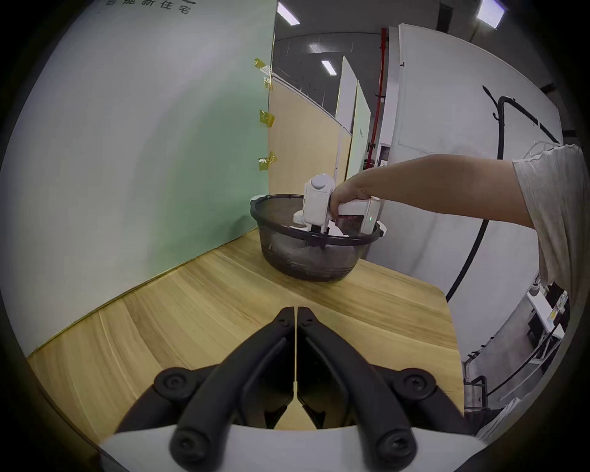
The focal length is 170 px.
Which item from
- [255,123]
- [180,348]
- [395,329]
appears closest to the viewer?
[180,348]

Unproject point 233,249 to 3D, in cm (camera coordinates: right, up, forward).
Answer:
(-19.6, -4.0, 53.0)

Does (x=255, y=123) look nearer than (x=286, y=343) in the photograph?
No

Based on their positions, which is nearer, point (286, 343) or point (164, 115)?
point (286, 343)

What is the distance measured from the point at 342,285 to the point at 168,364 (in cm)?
43.3

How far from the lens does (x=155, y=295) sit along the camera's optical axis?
0.29 metres

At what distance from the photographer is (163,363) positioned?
0.574 ft

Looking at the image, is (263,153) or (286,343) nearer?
(286,343)

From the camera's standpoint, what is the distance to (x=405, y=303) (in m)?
0.39

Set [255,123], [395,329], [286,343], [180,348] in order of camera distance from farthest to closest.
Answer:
[255,123] > [395,329] > [180,348] > [286,343]

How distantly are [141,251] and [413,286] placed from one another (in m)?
0.75

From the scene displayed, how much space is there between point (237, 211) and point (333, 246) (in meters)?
0.34

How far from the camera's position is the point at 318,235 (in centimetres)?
34.0

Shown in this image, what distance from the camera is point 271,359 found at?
6.4 cm

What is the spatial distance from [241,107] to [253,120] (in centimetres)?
6.8

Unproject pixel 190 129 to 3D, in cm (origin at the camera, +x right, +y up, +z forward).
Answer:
(-24.9, 25.6, 31.6)

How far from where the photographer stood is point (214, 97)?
33.4 centimetres

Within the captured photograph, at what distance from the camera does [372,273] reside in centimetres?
52.1

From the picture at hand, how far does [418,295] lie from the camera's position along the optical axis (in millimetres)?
429

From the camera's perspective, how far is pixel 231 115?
0.41 metres

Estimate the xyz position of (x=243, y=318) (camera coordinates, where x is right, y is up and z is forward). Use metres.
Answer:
(-0.101, -0.160, 0.308)

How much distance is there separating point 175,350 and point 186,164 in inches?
15.42

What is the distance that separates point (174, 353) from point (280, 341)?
0.883ft
